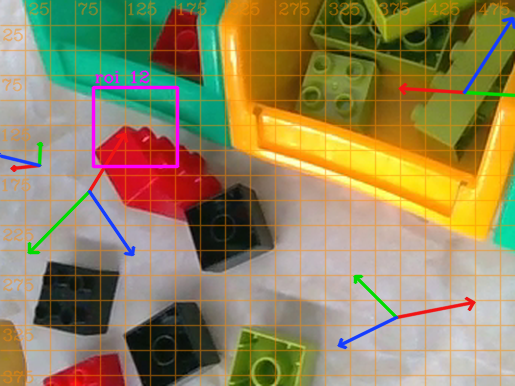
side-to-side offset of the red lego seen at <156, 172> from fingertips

Left: 64 mm

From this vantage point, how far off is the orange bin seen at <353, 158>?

245 mm

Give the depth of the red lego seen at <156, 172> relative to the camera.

246 mm

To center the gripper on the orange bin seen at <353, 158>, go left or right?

Right

